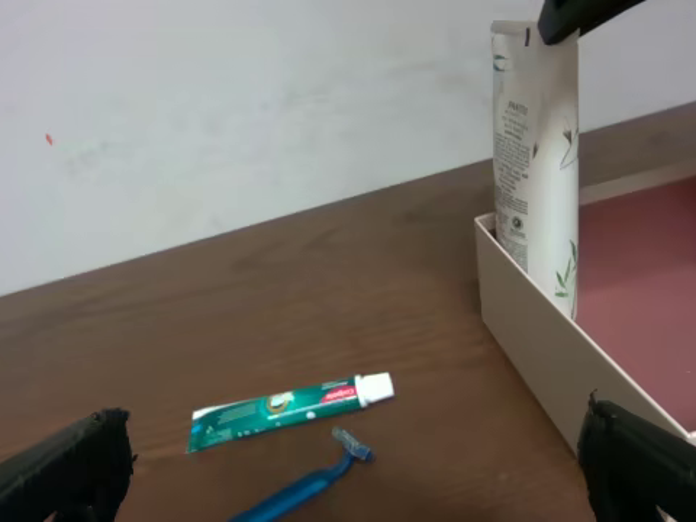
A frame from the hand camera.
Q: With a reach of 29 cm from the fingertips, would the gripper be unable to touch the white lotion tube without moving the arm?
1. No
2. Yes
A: 1
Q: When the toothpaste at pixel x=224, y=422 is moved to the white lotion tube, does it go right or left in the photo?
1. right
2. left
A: 1
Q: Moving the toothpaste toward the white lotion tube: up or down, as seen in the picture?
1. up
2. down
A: 1
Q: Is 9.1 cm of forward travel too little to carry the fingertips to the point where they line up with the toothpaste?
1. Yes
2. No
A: 1
